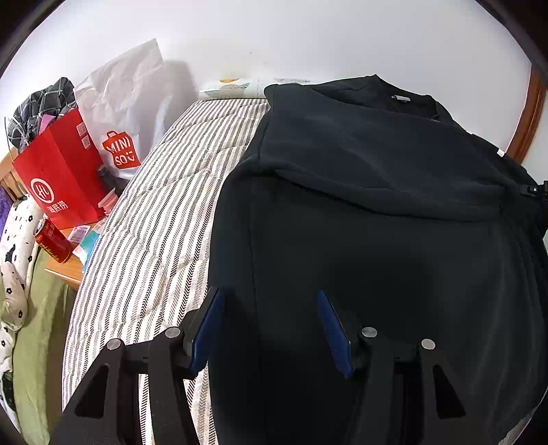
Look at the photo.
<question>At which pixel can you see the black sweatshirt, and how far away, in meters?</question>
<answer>(377, 171), 0.18 meters</answer>
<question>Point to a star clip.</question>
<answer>not in frame</answer>
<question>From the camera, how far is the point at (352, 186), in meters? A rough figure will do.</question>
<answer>0.16 meters</answer>
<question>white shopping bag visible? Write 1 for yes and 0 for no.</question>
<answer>1</answer>
